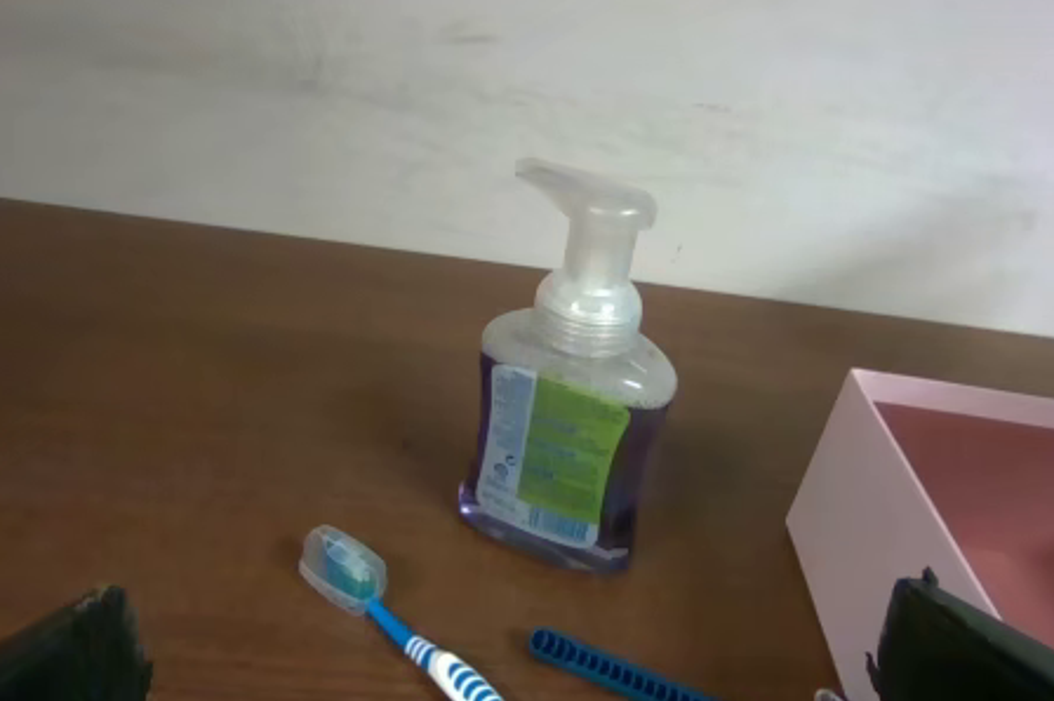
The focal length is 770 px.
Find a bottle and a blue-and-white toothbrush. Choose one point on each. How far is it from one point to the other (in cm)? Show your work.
Bottle: at (579, 379), depth ≈ 29.1 cm
Blue-and-white toothbrush: at (344, 575), depth ≈ 29.9 cm
Gap across the image ≈ 11.9 cm
Depth gap = 29.9 − 29.1 = 0.8 cm
Total distance = √(gap across the image² + depth gap²) = √(11.9² + 0.8²) = 11.9 cm
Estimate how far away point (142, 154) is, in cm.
59.1
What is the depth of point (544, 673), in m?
0.291
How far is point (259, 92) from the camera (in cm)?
56.7
